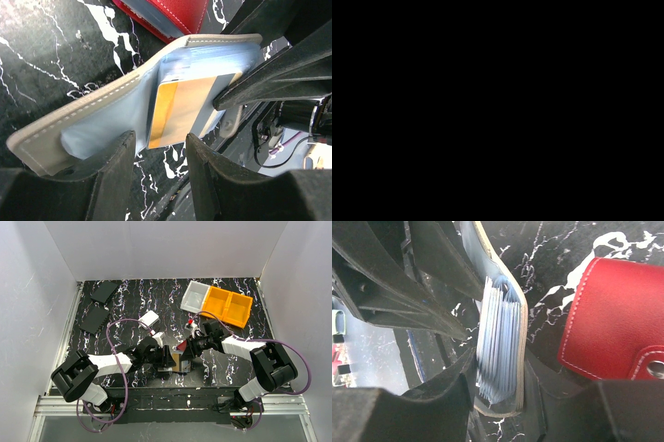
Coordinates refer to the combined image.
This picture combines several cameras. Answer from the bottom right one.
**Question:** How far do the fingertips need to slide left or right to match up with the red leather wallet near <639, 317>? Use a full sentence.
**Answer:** To be in line with the red leather wallet near <639, 317>, the fingertips should slide 71 millimetres right.

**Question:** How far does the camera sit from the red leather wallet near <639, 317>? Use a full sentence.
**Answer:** In this image, the depth of the red leather wallet near <639, 317> is roughly 108 millimetres.

